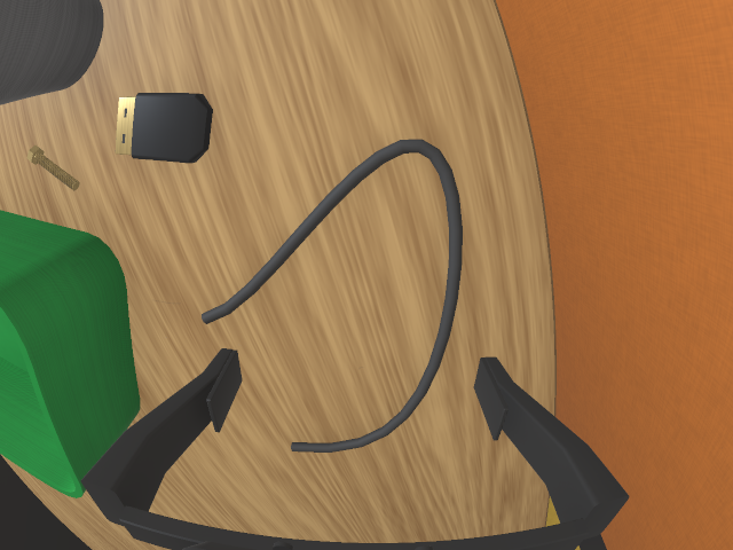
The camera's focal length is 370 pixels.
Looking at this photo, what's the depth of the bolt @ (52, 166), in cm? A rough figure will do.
15 cm
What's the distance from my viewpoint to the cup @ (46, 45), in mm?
94 mm
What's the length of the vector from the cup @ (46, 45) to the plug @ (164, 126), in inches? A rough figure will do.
3 in
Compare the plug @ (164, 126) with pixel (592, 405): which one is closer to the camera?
The plug @ (164, 126)
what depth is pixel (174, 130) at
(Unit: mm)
141 mm
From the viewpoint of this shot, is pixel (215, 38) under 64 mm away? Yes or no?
No
